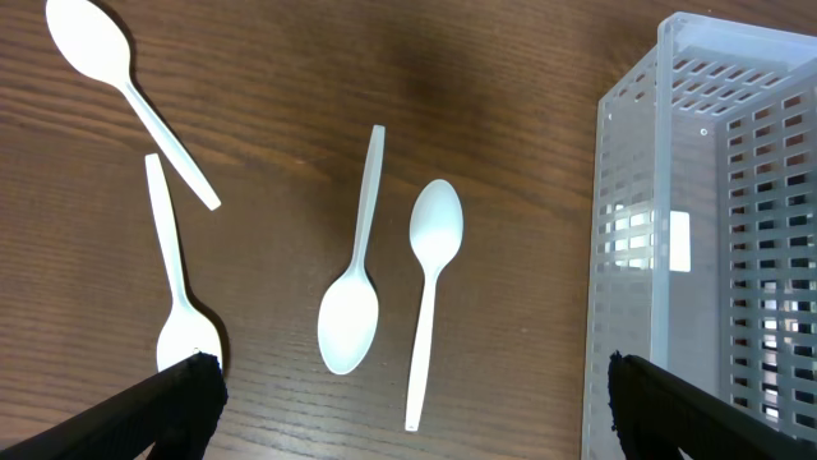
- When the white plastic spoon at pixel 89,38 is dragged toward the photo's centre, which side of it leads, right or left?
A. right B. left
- A
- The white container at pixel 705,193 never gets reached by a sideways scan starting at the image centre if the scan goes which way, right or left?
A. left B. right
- A
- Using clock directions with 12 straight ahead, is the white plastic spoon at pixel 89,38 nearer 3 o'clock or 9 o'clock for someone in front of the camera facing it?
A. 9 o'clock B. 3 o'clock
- B
